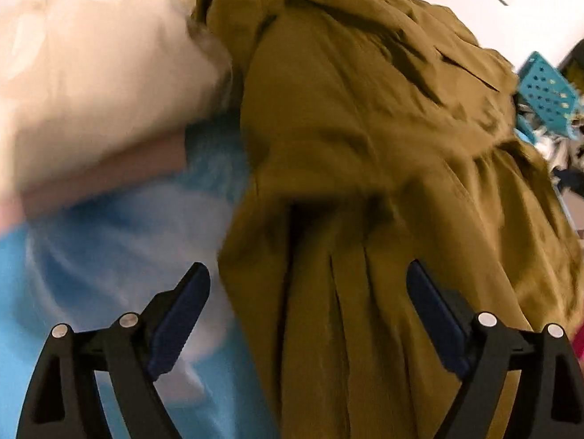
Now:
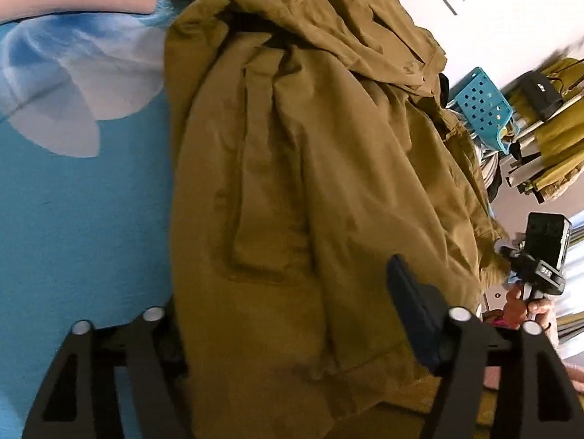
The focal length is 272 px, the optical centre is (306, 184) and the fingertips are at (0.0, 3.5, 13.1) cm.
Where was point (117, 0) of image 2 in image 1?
[134, 172]
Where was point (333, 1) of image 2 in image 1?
[401, 67]
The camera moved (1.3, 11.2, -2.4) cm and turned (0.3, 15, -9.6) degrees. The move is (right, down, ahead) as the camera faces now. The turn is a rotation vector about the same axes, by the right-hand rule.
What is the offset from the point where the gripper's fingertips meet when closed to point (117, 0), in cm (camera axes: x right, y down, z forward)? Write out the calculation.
Match in image 1: (134, 172)
Lens distortion: too large to triangulate
Estimated depth ~ 13.0 cm
Right of the camera ~ -14.1 cm
Down from the camera ~ -13.7 cm
From the fingertips = (right, down, depth) - fingertips = (-14.1, -13.7, 13.0) - (0.0, 3.5, 13.1) = (-14.1, -17.2, -0.1) cm
If I closed now, would that point be between the fingertips? no
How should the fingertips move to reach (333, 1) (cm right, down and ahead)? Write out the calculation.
Match in image 1: (401, 67)
Lens distortion: too large to triangulate
Estimated depth ~ 23.8 cm
Right of the camera ~ 2.9 cm
Down from the camera ~ -19.1 cm
From the fingertips = (right, down, depth) - fingertips = (2.9, -19.1, 23.8) - (0.0, 3.5, 13.1) = (2.9, -22.6, 10.7) cm
If I closed now, would that point be between the fingertips? no
